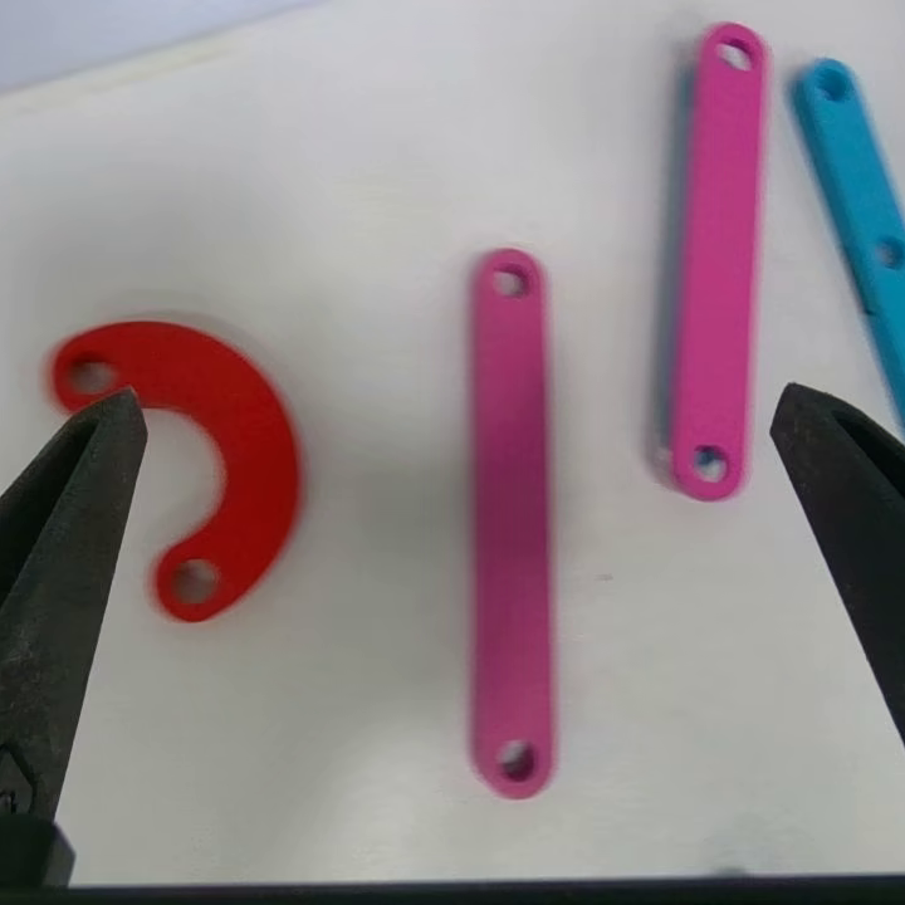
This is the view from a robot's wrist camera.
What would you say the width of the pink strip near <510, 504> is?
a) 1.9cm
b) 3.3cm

a)

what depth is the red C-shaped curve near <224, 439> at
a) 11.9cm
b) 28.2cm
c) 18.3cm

c)

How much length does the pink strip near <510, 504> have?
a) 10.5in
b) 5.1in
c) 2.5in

b)

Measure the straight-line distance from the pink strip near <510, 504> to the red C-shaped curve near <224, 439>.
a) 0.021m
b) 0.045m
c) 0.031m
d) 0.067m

d)

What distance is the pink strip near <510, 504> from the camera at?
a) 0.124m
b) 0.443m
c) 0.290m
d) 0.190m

d)

